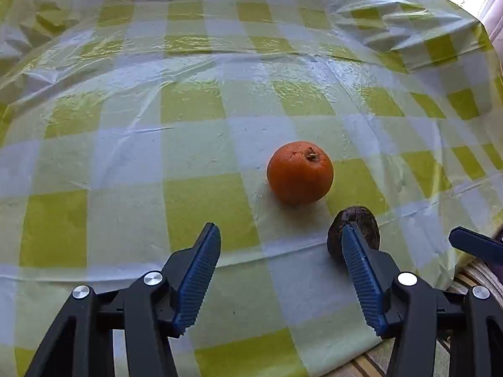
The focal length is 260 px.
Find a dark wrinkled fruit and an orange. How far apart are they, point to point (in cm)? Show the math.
Dark wrinkled fruit: at (360, 214), depth ≈ 16.0 cm
Orange: at (299, 172), depth ≈ 16.2 cm
Difference across the image ≈ 4.8 cm
Depth difference = 16.2 − 16.0 = 0.2 cm
Distance = √(difference across the image² + depth difference²) = √(4.8² + 0.2²) = 4.8 cm
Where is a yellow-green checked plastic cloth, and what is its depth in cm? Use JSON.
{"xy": [130, 70], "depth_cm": 22.5}
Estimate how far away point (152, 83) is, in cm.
22.1
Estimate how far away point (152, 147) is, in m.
0.180
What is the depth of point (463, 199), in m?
0.245
